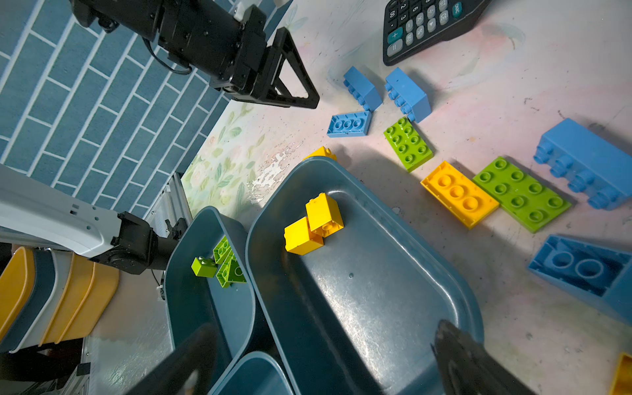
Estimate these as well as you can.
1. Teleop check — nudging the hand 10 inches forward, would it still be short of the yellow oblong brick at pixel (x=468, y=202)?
No
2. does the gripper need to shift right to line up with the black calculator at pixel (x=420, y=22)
Yes
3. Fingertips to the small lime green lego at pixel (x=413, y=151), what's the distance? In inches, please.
Around 8.9 inches
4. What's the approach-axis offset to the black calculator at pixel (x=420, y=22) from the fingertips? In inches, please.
Around 11.9 inches
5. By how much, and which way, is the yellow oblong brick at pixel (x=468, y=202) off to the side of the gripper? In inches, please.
Right: 5.7 inches
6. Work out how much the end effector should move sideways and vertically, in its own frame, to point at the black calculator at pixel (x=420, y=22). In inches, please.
Right: 5.4 inches, then up: 6.3 inches
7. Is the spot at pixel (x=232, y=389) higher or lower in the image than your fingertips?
Lower
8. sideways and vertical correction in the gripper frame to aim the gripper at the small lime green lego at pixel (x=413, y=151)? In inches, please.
Right: 4.4 inches, then up: 1.0 inches
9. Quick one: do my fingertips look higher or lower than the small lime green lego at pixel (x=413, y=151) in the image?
Lower
